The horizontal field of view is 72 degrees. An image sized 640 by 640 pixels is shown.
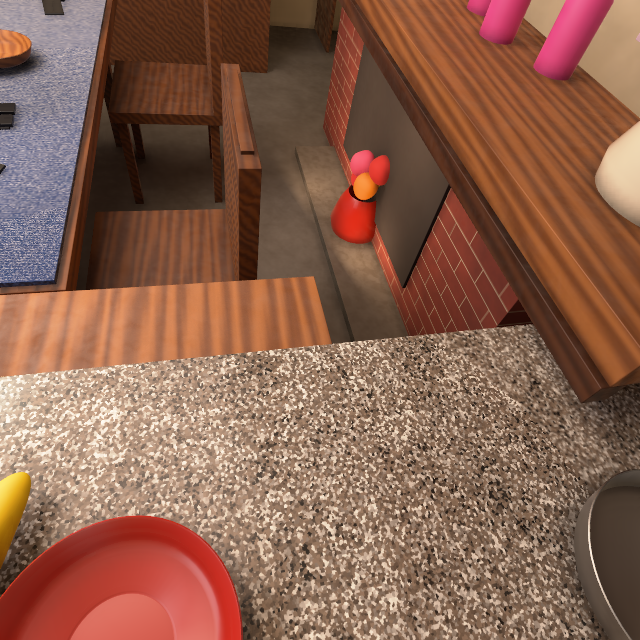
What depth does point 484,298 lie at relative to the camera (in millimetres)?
1373

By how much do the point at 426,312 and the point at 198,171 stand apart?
1575 millimetres

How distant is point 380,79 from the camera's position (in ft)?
6.43

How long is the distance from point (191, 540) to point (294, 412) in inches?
8.96

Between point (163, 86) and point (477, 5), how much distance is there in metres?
1.41

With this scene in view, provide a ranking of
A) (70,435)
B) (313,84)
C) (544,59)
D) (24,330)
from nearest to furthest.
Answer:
(70,435), (24,330), (544,59), (313,84)

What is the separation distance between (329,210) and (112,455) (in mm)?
1971

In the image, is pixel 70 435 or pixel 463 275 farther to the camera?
pixel 463 275

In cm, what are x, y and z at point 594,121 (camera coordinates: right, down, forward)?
(63.5, -45.9, 100.8)

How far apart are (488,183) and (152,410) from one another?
757 millimetres

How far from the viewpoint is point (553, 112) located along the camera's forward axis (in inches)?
39.59

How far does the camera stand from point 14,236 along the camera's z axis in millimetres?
1037

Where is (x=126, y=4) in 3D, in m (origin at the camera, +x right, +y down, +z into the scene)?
(-1.246, -2.031, 2.807)

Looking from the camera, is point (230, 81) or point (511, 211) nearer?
point (511, 211)

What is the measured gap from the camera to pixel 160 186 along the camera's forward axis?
2368 mm

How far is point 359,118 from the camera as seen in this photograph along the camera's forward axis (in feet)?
7.38

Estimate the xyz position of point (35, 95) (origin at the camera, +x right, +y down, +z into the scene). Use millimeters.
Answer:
(-911, -719, 1397)

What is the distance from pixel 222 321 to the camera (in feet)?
2.79

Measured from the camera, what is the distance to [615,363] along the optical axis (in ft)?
2.09

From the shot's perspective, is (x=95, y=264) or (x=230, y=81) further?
(x=95, y=264)

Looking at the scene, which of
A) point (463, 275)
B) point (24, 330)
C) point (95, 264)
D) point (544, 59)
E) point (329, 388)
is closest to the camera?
point (329, 388)

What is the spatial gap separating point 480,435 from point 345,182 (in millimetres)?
2104

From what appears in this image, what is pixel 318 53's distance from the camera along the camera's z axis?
12.045ft
